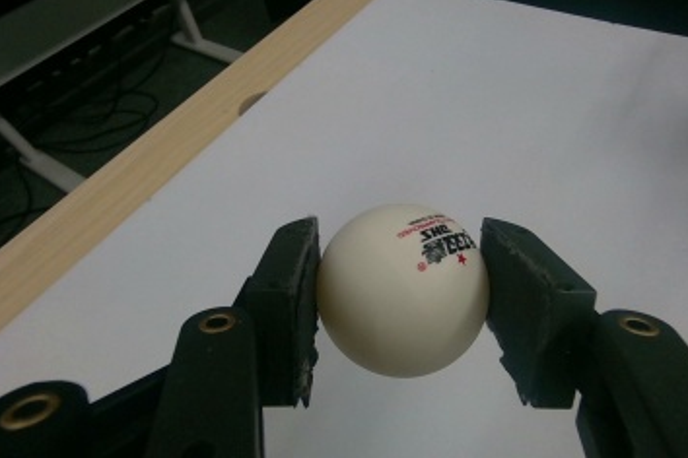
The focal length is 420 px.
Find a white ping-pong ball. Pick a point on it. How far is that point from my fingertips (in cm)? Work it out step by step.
Where the fingertips would meet: at (399, 253), depth ≈ 11.4 cm
White ping-pong ball: at (401, 270), depth ≈ 7.3 cm
Ahead = object depth − fingertip depth = 7.3 − 11.4 = -4.1 cm
Right of the fingertips ≈ -0.3 cm
Down from the fingertips ≈ 0.0 cm
Distance = √(ahead² + right² + down²) = √((-4.1)² + (-0.3)² + 0.0²) = 4.1 cm
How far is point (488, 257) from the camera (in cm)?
8.8
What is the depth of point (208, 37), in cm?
176.5
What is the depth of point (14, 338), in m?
0.280
